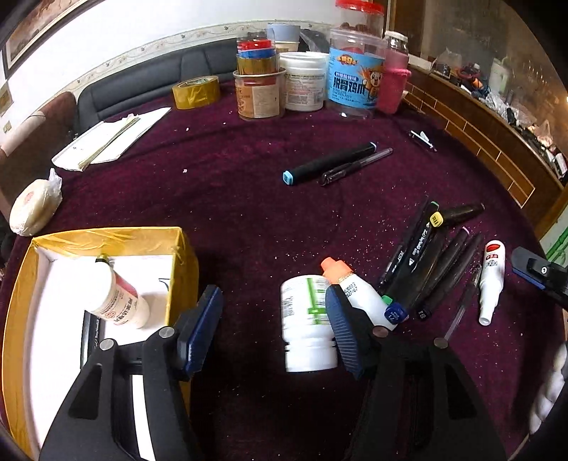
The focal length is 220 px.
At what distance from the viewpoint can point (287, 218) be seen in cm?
20.1

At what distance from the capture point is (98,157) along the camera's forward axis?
0.973 ft

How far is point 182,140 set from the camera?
298mm

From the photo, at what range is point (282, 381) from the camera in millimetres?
121

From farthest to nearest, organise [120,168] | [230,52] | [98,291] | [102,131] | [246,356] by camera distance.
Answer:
[230,52]
[102,131]
[120,168]
[246,356]
[98,291]

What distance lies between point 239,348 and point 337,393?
75 millimetres

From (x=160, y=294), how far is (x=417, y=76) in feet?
4.293

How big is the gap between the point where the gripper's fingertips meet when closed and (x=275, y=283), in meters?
0.033

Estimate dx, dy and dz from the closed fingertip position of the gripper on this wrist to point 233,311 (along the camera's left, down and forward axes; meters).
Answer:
(0.029, 0.021, 0.020)

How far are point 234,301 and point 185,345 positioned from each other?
8.7 centimetres

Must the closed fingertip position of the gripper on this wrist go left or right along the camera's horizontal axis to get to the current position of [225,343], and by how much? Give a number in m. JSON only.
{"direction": "left", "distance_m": 0.033}

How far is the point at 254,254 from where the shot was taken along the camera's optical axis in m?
0.179

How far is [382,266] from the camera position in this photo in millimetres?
170

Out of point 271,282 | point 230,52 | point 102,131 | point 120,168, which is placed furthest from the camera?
point 230,52

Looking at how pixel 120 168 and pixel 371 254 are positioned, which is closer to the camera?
pixel 371 254

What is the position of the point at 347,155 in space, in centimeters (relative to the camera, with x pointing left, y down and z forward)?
(-8.9, -9.5, 24.2)

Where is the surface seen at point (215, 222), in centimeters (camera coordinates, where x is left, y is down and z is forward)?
(5.4, -1.1, 20.0)

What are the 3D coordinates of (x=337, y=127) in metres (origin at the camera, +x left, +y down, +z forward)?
(-0.103, -0.172, 0.312)

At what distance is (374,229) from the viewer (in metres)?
0.193

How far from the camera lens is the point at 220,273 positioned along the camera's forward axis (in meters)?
0.169

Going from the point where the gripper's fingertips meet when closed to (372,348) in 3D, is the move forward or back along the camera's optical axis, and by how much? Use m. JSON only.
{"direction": "back", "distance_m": 0.061}

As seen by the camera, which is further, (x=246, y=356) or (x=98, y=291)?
(x=246, y=356)

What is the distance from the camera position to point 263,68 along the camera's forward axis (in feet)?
0.838

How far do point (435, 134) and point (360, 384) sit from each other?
1.345 ft

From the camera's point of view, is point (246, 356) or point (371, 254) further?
point (371, 254)

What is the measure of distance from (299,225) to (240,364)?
12.5 cm

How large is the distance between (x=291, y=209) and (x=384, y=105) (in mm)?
339
